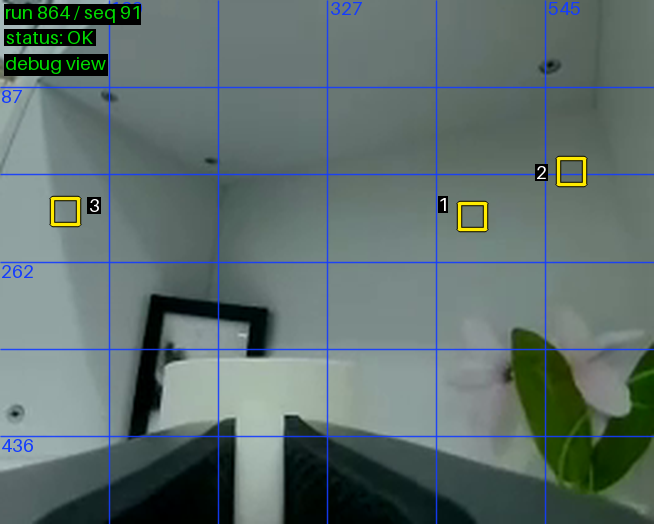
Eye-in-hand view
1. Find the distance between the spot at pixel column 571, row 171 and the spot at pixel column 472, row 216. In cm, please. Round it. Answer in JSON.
{"estimate_cm": 8}
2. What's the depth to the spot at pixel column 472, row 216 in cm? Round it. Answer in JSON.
{"estimate_cm": 28}
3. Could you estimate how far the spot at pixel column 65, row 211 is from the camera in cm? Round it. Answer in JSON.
{"estimate_cm": 26}
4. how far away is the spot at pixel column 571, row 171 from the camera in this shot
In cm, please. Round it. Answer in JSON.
{"estimate_cm": 25}
